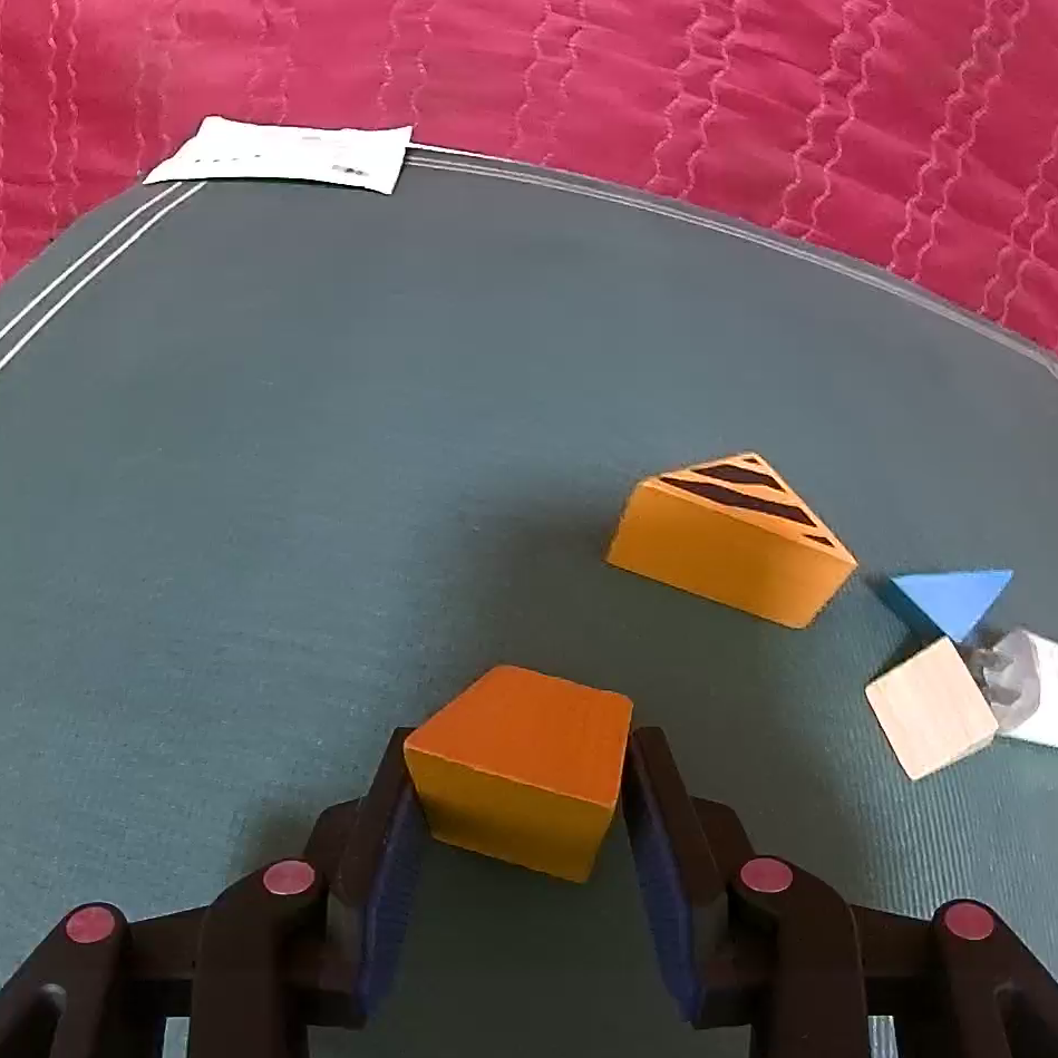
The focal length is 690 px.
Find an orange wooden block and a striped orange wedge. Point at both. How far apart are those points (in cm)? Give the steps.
Orange wooden block: pixel (517, 769), depth ~ 9.8 cm
Striped orange wedge: pixel (730, 542), depth ~ 16.8 cm
Difference across the image ~ 6.3 cm
Depth difference = 16.8 - 9.8 = 7.0 cm
Distance = sqrt(difference across the image**2 + depth difference**2) = sqrt(6.3**2 + 7.0**2) = 9.4 cm
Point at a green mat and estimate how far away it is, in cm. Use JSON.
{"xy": [195, 565], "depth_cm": 15.3}
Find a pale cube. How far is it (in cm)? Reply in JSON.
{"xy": [931, 710], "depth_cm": 16.0}
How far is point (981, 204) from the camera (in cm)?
40.6
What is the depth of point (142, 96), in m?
0.380
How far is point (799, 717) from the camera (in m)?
0.163
